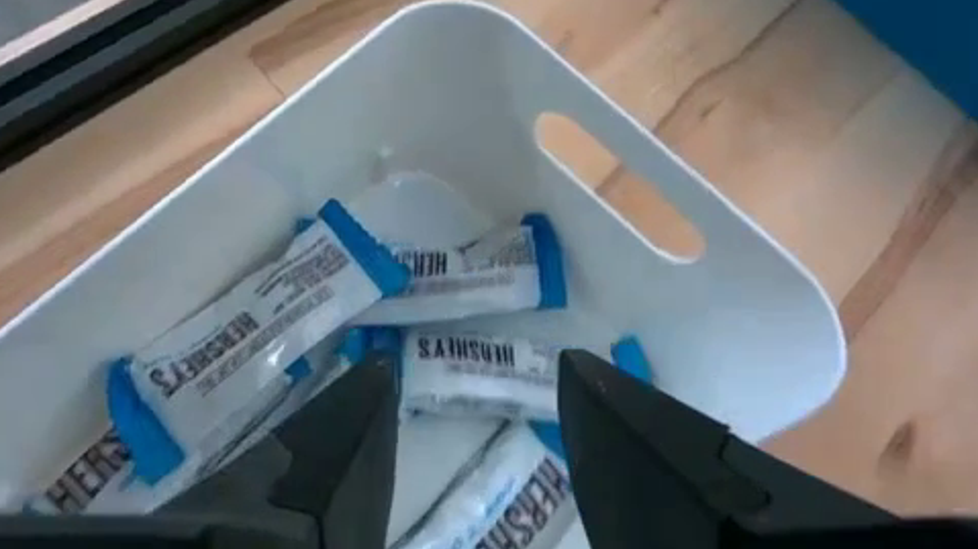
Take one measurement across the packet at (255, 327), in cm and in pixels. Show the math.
True size ≈ 8.6 cm
Opposite edges: (129, 446), (363, 227)
Size in pixels = sqrt((363 - 129)^2 + (446 - 227)^2) = 320 px
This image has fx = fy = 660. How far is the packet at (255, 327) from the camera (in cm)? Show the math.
Depth = focal length * true size / size in pixels = 660 * 8.6 / 320 = 17.7 cm
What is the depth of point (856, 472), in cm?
23.4
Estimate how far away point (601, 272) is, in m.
0.210
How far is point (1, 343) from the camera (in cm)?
12.5
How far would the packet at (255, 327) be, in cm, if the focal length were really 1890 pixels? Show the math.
Depth = focal length * true size / size in pixels = 1890 * 8.6 / 320 = 50.8 cm
